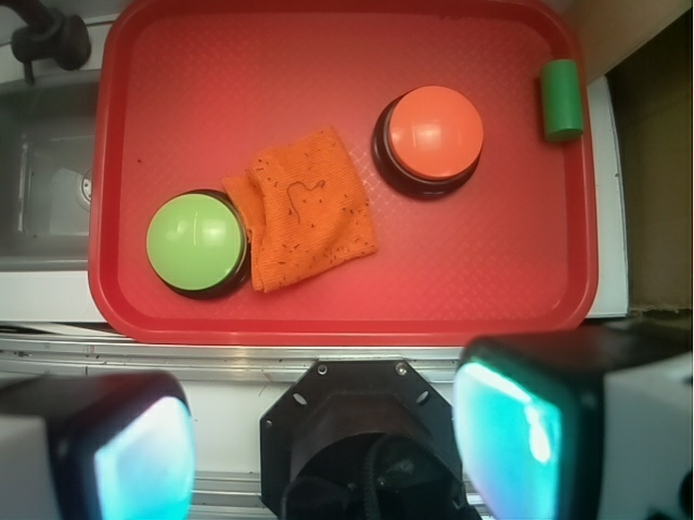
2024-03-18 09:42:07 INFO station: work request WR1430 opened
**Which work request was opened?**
The work request opened was WR1430.

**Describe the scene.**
A red tray seen from above holds two round buttons with dark bases, a folded orange cloth with dark specks, and a green cylinder. Part of a grey sink with a dark faucet is at the left. Black gripper parts with glowing blue-green surfaces show along the bottom edge.

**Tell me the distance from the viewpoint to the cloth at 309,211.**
26.1 centimeters

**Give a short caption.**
Buttons and a cloth on a red tray

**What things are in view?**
A red tray holds a green button, an orange button, an orange cloth and a green cylinder, with part of a grey sink and a gripper also in view.

